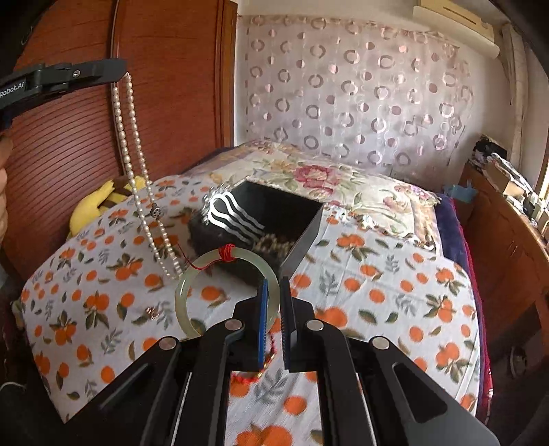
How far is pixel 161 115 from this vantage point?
0.826 m

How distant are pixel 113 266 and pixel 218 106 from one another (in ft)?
4.137

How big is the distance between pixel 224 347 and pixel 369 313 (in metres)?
0.197

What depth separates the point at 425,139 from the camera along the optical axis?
142.3 cm

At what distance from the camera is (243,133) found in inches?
87.33

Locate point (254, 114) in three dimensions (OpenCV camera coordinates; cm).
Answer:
(-21.1, -127.3, 203.8)

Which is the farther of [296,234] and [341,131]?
[341,131]

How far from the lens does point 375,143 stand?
1704 mm

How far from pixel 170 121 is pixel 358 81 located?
5.245 ft

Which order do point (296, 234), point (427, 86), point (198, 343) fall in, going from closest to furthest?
point (198, 343) < point (296, 234) < point (427, 86)

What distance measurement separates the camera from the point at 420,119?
1.349 m

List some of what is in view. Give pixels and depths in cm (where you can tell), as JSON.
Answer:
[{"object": "black box", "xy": [305, 239]}, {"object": "red bracelet", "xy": [245, 379]}, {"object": "orange-print cloth", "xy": [377, 292], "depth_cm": 23.2}, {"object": "pale green bangle", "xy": [184, 292]}, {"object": "silver hair fork", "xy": [233, 214], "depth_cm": 28.1}, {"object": "pearl necklace", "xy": [137, 164]}]

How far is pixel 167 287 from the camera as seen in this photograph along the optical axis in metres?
0.226

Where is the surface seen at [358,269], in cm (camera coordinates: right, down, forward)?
(11.3, 5.0, 26.2)

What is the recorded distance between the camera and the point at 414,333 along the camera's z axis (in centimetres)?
18.3

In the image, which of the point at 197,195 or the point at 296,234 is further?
the point at 197,195

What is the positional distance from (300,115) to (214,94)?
1.040 metres

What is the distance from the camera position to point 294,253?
21.8 cm
